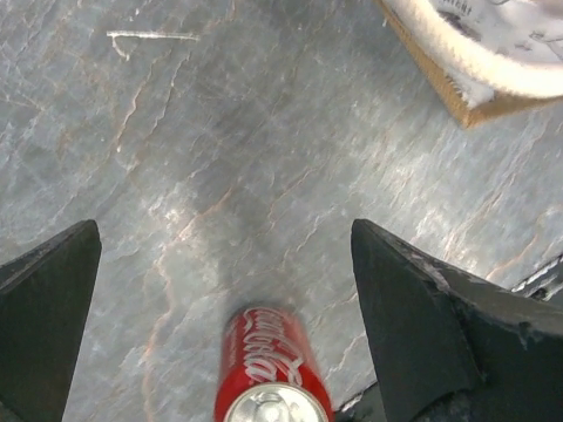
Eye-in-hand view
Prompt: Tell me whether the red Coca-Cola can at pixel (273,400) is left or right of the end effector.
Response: That's right.

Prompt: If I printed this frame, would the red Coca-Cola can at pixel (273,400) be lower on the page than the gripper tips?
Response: Yes.

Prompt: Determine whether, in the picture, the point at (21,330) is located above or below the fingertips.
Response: The point at (21,330) appears below the fingertips in the picture.

